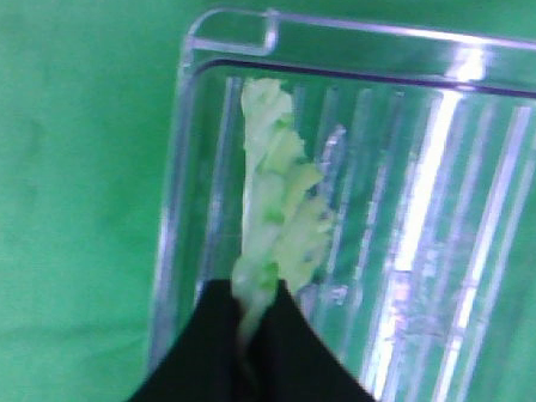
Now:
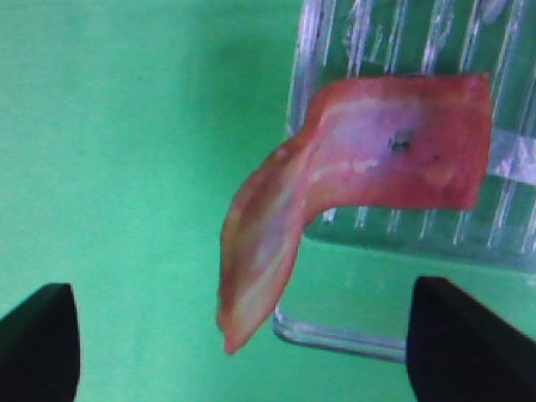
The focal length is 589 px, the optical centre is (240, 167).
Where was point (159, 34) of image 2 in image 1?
[16, 349]
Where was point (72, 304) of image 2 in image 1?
on the gripper
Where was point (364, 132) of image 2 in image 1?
out of view
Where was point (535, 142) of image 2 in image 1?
out of view
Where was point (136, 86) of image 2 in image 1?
out of view
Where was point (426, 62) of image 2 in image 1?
hidden
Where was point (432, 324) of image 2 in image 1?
on the gripper
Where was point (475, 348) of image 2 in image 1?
on the gripper
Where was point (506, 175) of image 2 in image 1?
out of view
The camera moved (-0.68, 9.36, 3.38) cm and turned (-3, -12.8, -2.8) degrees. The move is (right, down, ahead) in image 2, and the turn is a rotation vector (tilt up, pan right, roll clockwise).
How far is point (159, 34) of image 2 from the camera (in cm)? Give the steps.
In image 1: (16, 349)
Lens distortion: small
Corrected for the turn = (16, 349) rotated by (3, 12.8, 2.8) degrees = (152, 299)
Disparity in y = 299 - 34 = 265 px
Pixels from centre = 299 - 167 = 132 px
Depth = (focal length * move down - pixels from centre * move ahead) / disparity = (589 * 9.36 - 132 * 3.38) / 265 = (5513.04 - 446.16) / 265 = 5066.88 / 265 = 19.1 cm
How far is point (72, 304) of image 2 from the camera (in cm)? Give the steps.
In image 1: it moves with the camera, so can't triangulate
Depth ≈ 11.6 cm
